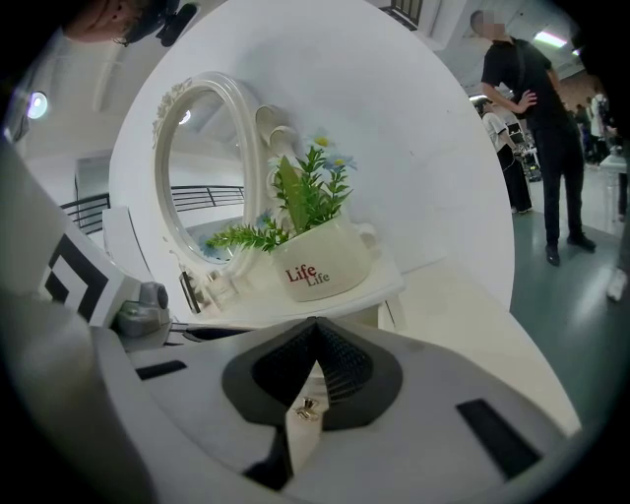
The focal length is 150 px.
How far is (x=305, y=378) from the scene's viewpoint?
85mm

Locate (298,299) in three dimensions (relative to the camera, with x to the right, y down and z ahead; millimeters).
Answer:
(-25, 70, 184)

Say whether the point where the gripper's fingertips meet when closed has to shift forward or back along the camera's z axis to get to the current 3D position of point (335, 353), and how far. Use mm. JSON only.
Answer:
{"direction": "back", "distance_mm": 27}

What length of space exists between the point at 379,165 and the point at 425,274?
0.220 meters

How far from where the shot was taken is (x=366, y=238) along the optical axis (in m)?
0.247

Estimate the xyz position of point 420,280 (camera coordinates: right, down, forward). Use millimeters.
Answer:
(197, 65, 247)

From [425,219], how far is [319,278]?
0.737ft

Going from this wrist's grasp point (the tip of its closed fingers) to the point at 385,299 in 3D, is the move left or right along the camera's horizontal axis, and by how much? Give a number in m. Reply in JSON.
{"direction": "right", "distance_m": 0.072}

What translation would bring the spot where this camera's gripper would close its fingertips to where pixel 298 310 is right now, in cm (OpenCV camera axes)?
(-1.6, 2.6, 6.5)

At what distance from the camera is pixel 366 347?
64mm

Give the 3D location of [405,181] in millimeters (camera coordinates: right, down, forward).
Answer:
(153, -113, 226)

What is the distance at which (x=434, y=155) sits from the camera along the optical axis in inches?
7.77

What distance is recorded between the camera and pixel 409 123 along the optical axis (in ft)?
0.632

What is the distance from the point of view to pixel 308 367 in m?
0.089

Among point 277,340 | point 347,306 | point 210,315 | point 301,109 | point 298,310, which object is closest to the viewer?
point 277,340

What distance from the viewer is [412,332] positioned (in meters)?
0.172

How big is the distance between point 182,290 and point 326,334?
0.764 meters

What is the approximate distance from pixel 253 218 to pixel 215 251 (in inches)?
4.71

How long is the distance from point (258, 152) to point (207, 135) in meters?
0.283

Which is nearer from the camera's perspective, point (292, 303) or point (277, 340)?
point (277, 340)

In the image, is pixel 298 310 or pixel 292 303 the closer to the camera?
pixel 298 310

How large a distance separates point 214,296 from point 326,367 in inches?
13.55

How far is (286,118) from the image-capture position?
0.777 ft

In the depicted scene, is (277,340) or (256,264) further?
(256,264)

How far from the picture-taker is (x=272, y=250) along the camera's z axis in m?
0.177

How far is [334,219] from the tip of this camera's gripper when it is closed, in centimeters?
10.1

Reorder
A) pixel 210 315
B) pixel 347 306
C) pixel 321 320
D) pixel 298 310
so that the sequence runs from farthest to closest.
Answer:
pixel 210 315
pixel 298 310
pixel 347 306
pixel 321 320
